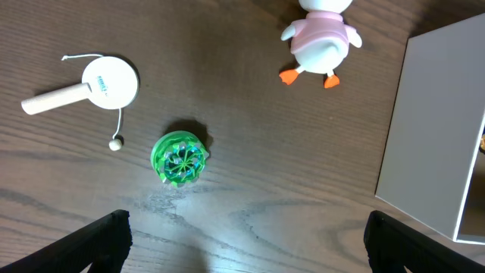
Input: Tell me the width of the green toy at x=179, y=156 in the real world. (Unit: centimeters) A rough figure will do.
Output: 5 centimeters
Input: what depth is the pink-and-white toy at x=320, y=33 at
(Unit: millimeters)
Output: 220 millimeters
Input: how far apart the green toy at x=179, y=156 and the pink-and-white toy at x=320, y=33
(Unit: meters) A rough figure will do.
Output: 0.17 meters
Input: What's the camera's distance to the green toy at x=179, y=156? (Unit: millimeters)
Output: 229 millimeters
